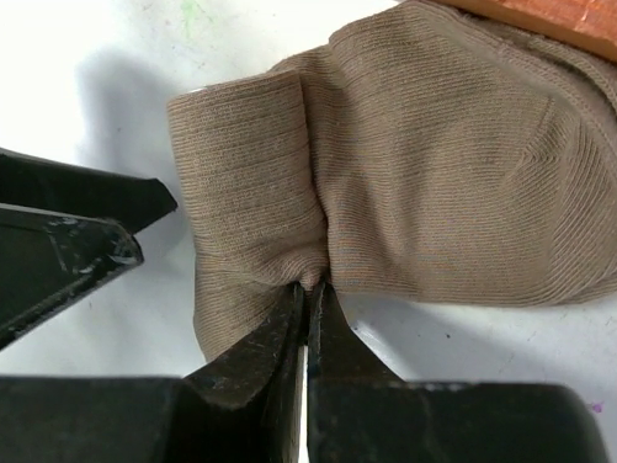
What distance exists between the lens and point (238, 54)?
0.171 m

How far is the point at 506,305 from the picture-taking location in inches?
4.81

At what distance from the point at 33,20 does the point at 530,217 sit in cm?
26.1

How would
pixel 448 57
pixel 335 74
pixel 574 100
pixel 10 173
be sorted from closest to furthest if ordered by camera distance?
pixel 574 100 → pixel 448 57 → pixel 335 74 → pixel 10 173

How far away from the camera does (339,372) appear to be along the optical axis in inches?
3.13

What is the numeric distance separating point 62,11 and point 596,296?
0.255 meters

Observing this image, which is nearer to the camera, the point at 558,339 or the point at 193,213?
the point at 558,339

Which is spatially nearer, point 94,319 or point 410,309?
point 410,309

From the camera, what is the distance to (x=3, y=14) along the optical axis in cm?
27.2

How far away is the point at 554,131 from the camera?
0.106 metres

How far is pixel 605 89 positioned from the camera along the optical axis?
92mm

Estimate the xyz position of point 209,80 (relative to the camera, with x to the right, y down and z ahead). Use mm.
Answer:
(-36, -56, 181)

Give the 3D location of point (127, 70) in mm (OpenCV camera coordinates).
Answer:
(-78, -69, 211)

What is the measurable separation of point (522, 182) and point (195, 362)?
0.158 metres

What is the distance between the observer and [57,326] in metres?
0.288

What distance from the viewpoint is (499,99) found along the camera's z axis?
0.114m

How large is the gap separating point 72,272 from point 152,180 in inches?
2.73

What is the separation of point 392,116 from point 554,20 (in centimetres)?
6.4

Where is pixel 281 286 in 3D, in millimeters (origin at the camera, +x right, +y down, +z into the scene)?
(-8, 16, 145)

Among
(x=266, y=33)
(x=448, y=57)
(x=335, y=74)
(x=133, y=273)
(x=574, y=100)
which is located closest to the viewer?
(x=574, y=100)

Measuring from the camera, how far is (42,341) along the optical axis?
11.95 inches

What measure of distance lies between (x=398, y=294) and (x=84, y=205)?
0.125 metres
